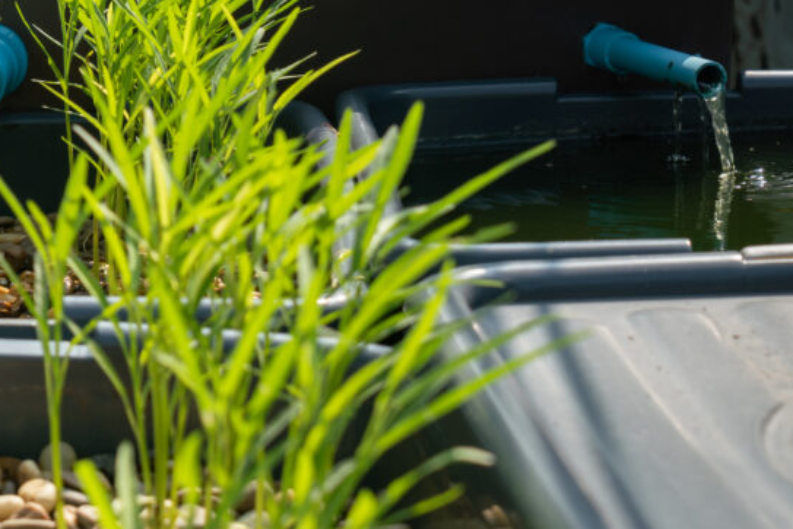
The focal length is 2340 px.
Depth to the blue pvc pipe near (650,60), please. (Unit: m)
1.7 meters
